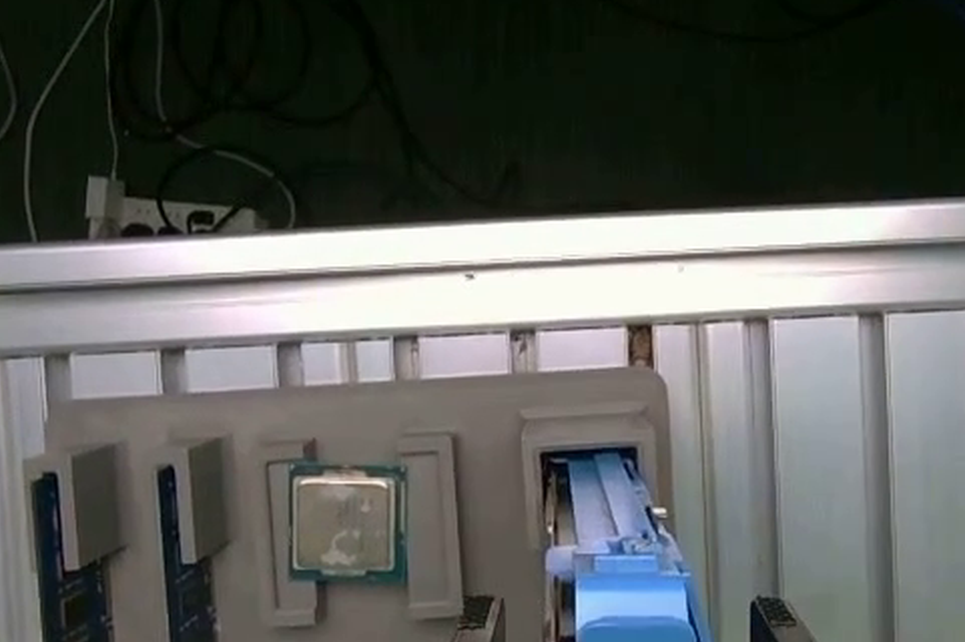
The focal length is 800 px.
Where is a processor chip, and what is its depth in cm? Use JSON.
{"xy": [348, 508], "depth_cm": 25.0}
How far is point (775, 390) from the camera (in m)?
0.273
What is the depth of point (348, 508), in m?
0.250
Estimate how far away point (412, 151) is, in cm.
109.7
